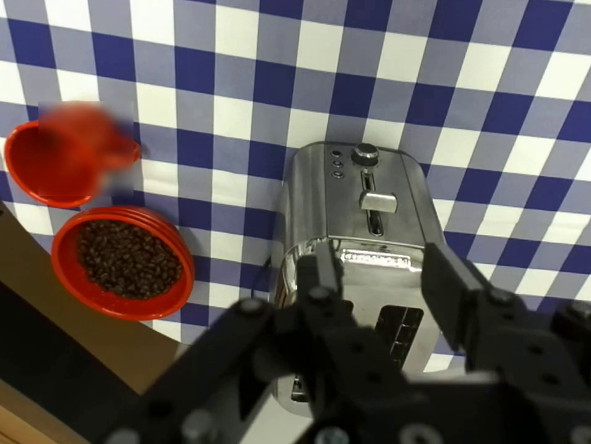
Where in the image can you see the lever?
[378, 202]

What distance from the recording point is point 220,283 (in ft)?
2.023

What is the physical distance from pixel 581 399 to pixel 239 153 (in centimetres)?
45.4

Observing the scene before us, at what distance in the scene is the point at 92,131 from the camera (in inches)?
17.85

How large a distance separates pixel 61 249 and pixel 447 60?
18.32 inches

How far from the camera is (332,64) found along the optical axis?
0.449m

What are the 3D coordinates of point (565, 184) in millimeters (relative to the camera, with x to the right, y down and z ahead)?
(304, -42, 508)

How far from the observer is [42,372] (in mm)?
865

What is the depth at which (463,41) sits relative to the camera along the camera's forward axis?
43.1 cm

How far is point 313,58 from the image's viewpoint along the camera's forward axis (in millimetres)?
447

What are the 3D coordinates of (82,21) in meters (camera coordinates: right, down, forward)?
(-0.207, -0.194, 0.439)

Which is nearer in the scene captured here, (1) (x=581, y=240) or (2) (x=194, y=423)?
(2) (x=194, y=423)

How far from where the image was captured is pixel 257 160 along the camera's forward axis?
1.675ft

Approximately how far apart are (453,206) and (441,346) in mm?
230

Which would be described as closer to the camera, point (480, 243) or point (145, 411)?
point (145, 411)

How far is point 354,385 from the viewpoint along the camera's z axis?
0.286 ft

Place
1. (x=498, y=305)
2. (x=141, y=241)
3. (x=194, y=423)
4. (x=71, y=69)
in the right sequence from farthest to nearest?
1. (x=141, y=241)
2. (x=71, y=69)
3. (x=498, y=305)
4. (x=194, y=423)

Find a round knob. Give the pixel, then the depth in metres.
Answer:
[365,153], 0.440 metres

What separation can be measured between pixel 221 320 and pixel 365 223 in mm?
279
